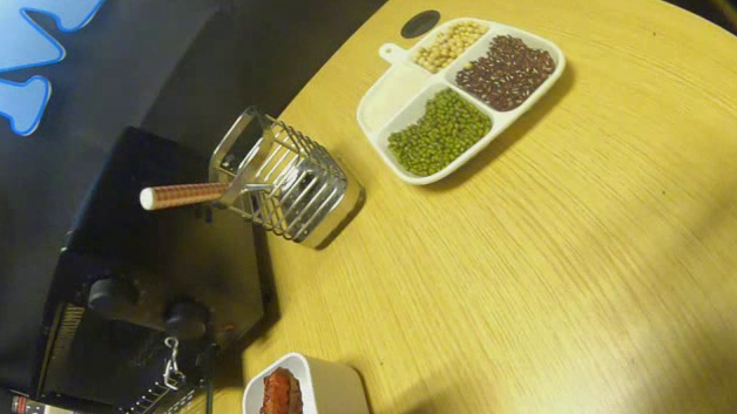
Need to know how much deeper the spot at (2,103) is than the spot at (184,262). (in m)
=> Around 0.075 m.
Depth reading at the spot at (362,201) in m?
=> Around 0.286 m.
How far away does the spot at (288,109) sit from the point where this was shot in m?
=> Around 0.485 m.
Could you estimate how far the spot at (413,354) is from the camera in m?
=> Around 0.184 m.
